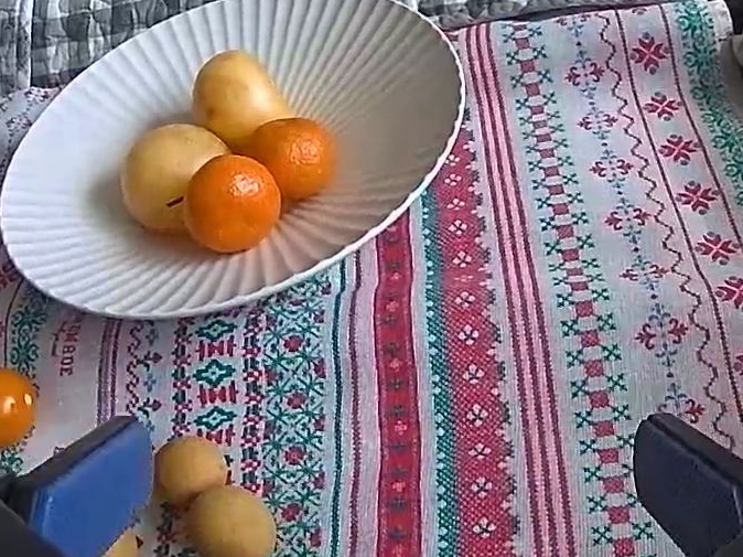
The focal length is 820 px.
Query: Does the orange @ 230,199 measure more than 60 mm in width? Answer in JSON.
Result: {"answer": false}
Query: Can you tell me if the orange @ 230,199 is right or left of the white ribbed plate @ 353,60 in this shot? Answer in JSON.
Result: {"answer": "left"}
Query: Assuming the orange @ 230,199 stays put, should the white ribbed plate @ 353,60 be carried down or up in the picture to reach it? Answer in JSON.
Result: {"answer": "down"}
